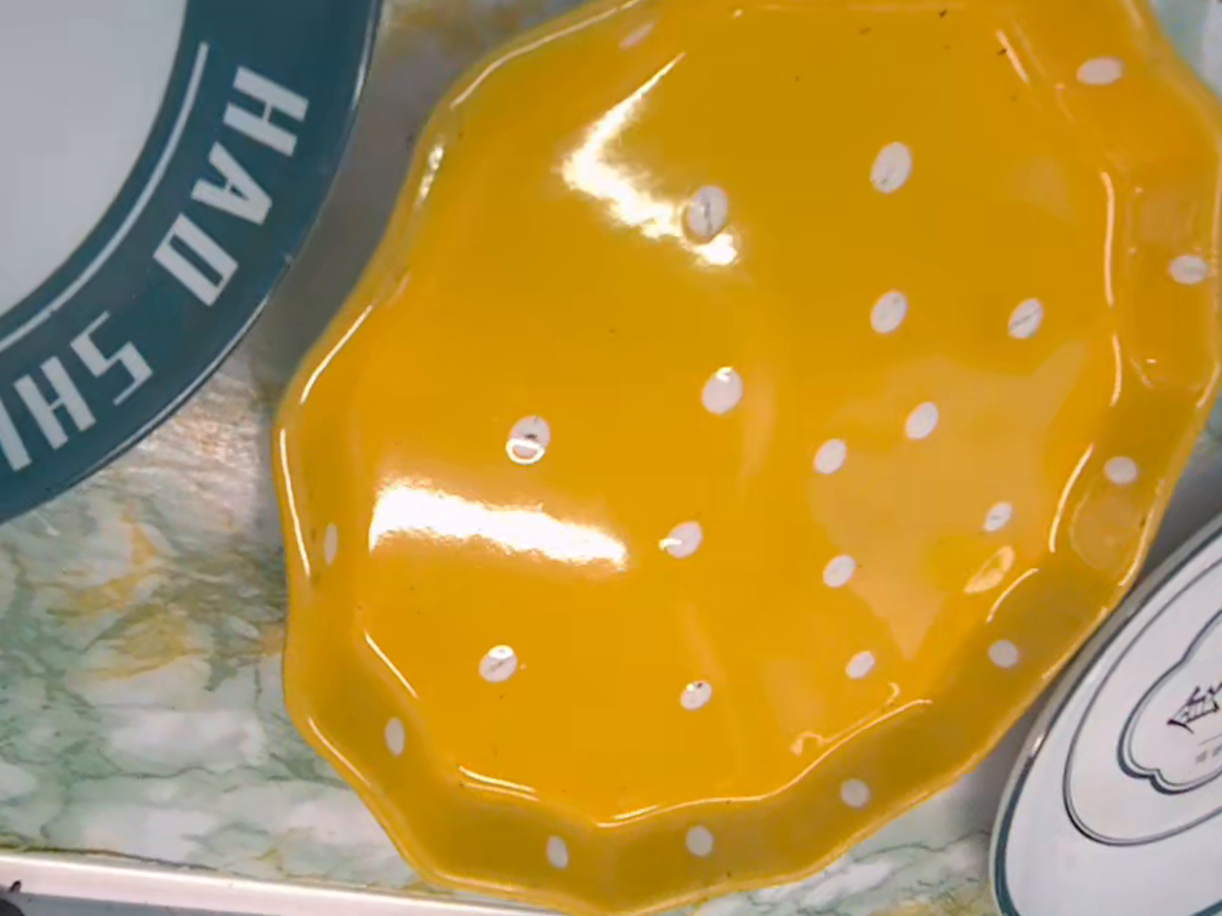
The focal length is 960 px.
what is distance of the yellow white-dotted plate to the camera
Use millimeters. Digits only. 194
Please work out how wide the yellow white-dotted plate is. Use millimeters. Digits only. 190
